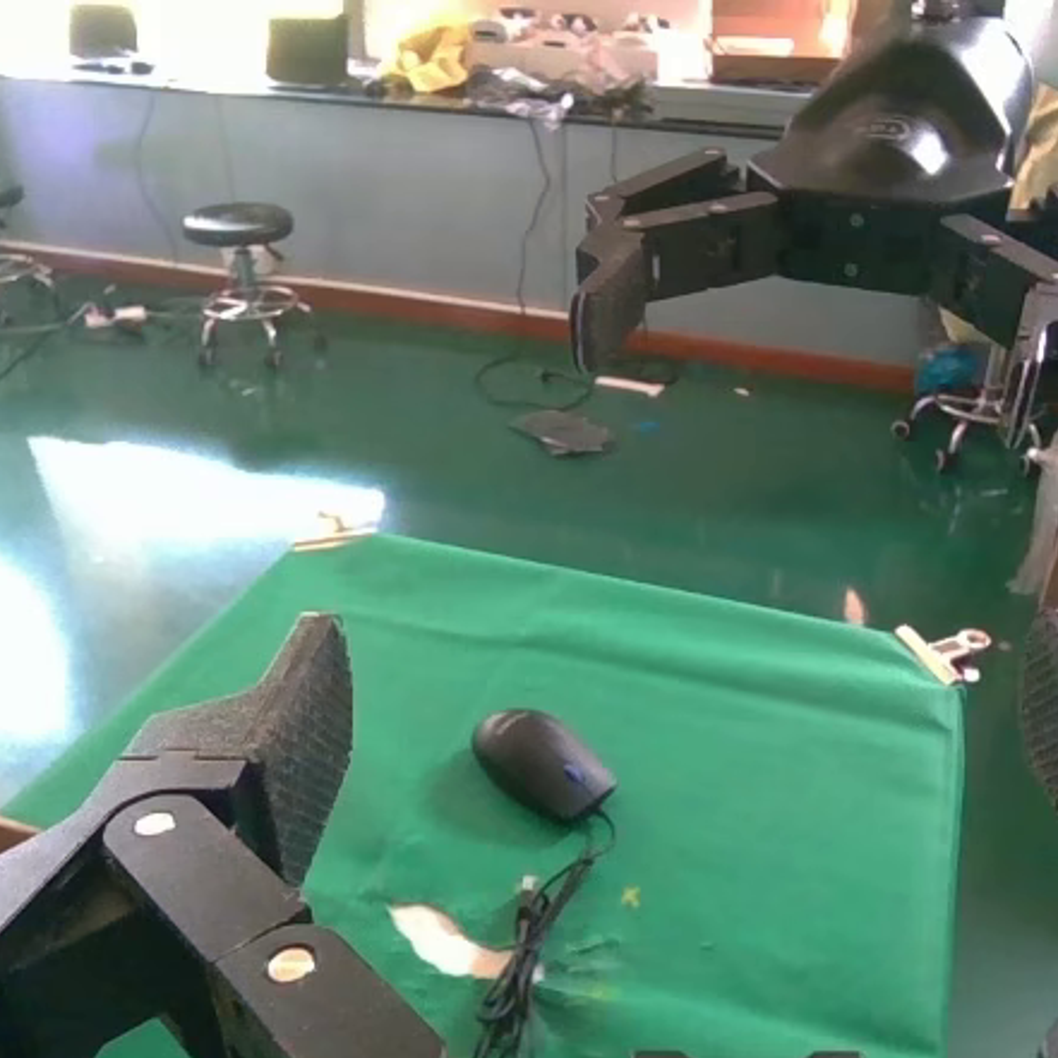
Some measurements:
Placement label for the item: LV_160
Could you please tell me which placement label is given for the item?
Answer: The placement label given is LV_160.
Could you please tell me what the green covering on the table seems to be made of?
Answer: It seems to be made of fabric.
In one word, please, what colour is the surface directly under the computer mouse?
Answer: Green
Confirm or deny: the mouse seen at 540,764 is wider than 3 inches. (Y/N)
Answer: N
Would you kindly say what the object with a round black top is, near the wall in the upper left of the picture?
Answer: It is a stool with wheels.
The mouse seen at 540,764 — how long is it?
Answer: 3.8 inches
